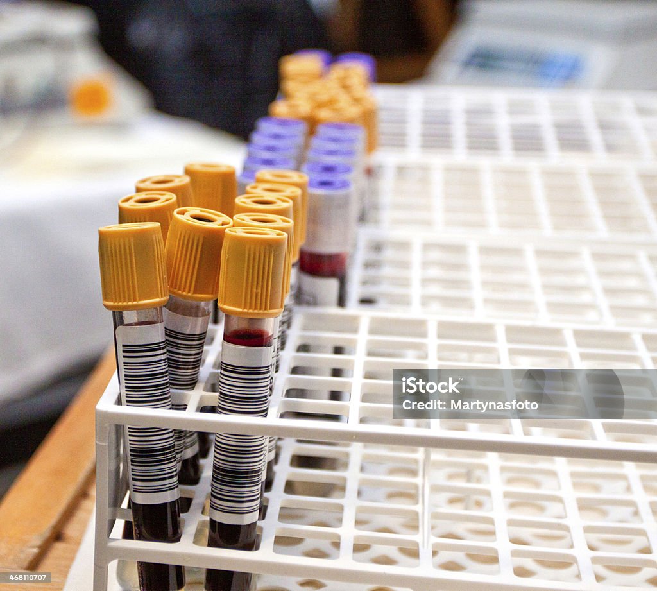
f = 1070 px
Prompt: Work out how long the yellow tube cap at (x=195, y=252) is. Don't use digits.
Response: Twenty-four millimetres.

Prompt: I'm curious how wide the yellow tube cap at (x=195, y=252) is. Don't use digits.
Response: Fifteen millimetres.

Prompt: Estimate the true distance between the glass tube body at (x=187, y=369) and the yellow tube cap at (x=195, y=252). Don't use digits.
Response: Thirty-three millimetres.

